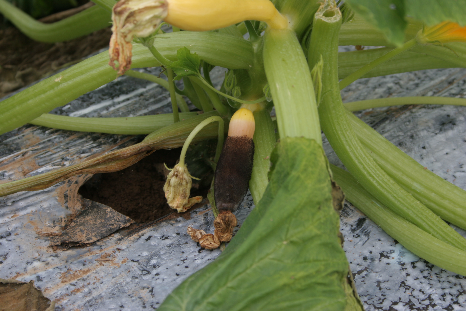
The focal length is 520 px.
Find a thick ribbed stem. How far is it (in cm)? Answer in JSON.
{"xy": [290, 85], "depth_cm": 38.7}
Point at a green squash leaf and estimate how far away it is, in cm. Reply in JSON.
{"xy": [185, 64], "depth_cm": 42.1}
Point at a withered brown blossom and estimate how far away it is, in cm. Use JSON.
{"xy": [180, 189], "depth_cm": 46.7}
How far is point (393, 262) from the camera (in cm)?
45.4
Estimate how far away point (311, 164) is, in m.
0.367
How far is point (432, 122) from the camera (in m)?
0.580
